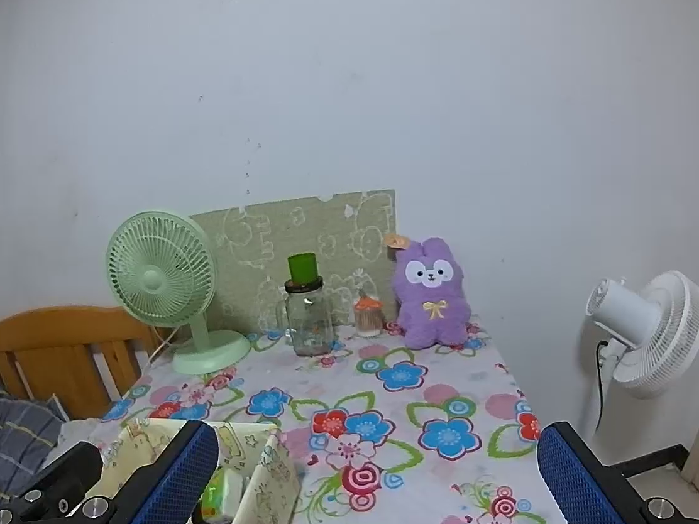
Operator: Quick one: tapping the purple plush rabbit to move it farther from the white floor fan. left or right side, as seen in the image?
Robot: right
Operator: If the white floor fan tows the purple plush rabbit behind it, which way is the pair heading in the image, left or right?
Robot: right
